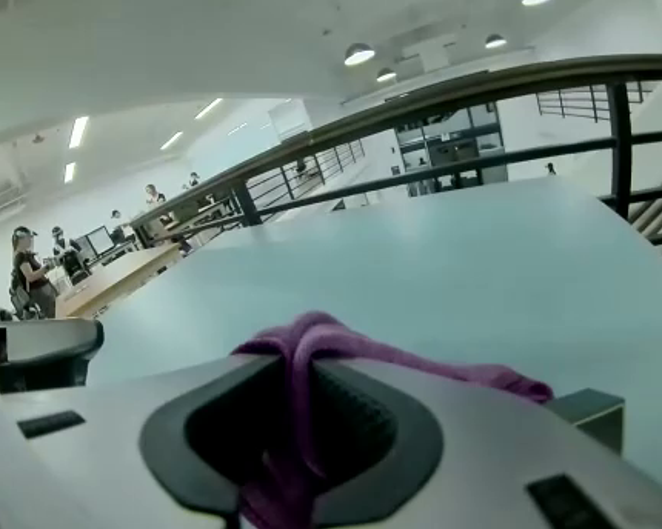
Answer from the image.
(1) i need the depth for the table seen at <494, 262>
Reply in plain English.
Solution: Roughly 309 mm from the viewpoint.
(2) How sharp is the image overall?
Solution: The image is rather soft and low in detail, especially in the background.
(3) what's the real distance the point at <159, 322> to the table seen at <494, 262>
Reply in plain English.
Solution: approx 632 mm
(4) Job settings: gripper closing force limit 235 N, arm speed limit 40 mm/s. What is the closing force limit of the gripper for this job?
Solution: The gripper's closing force limit is 235 N.
(5) Range to the point at <219, 311>? Reply in plain English.
Solution: It's about 415 mm away.
(6) Tell me how far into the scene the black railing seen at <479, 102> sits, measured from the camera. Reply in plain English.
Solution: About 491 mm from the camera.
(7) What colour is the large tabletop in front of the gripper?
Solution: Pale blue
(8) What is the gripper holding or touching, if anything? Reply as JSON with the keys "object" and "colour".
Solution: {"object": "cloth", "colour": "purple"}
